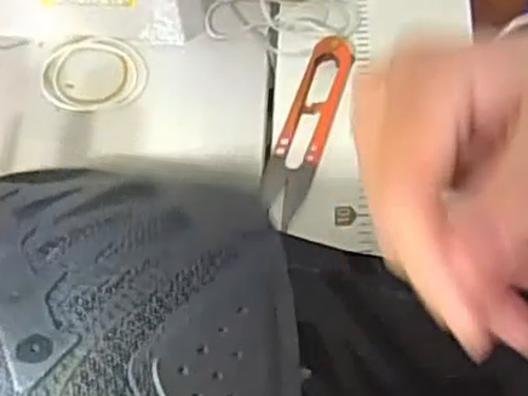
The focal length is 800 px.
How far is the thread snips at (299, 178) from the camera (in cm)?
43.0
